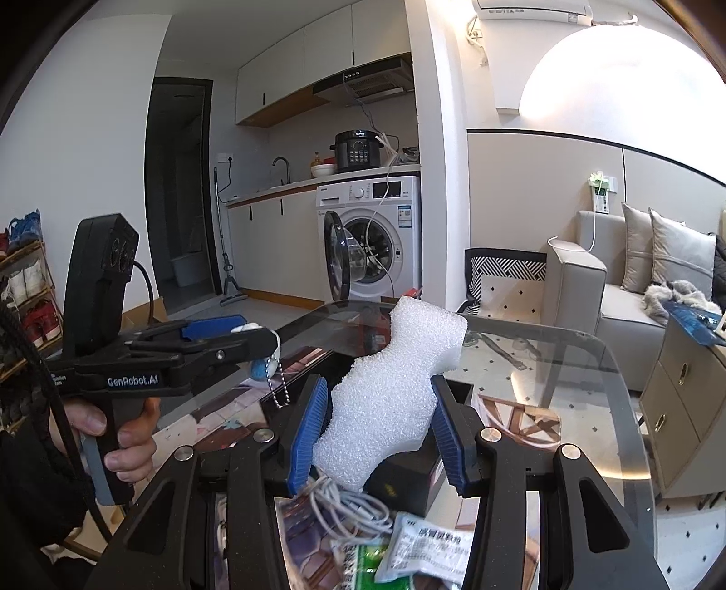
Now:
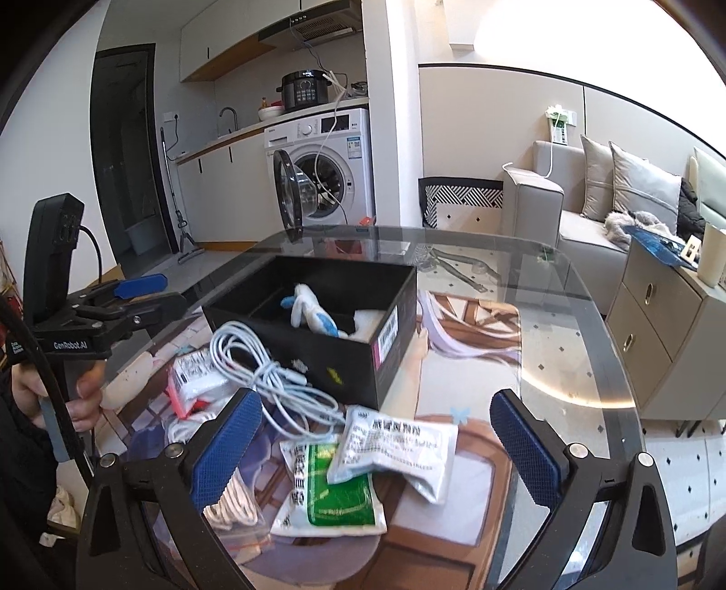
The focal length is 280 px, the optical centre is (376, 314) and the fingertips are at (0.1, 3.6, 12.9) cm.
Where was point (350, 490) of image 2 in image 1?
[393, 587]
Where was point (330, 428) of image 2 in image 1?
[378, 534]
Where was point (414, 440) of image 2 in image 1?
[454, 548]
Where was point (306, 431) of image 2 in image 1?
[353, 536]
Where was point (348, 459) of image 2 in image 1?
[396, 564]
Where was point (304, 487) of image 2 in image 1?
[352, 581]
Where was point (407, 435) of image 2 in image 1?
[449, 543]
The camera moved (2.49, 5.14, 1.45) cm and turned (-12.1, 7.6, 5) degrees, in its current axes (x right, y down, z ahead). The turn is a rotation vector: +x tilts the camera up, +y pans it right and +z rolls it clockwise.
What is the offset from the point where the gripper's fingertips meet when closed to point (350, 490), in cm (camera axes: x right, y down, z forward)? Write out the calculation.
In image 1: (393, 587)
Lens distortion: too large to triangulate
Depth by eye ~ 14.9 cm
Right of the camera ~ -1.7 cm
Down from the camera ~ 11.0 cm
Offset = (right, down, depth) - fingertips = (-1.7, 11.0, 14.9) - (0.1, 3.6, 12.9) = (-1.8, 7.4, 2.0) cm
If I closed now, would that point be between the fingertips? no
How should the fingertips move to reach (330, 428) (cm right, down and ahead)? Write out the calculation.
In image 1: (378, 534)
Lens distortion: too large to triangulate
Depth by eye ~ 19.6 cm
Right of the camera ~ -3.5 cm
Down from the camera ~ 8.6 cm
Offset = (right, down, depth) - fingertips = (-3.5, 8.6, 19.6) - (0.1, 3.6, 12.9) = (-3.6, 5.0, 6.7) cm
If I closed now, would that point be between the fingertips? no
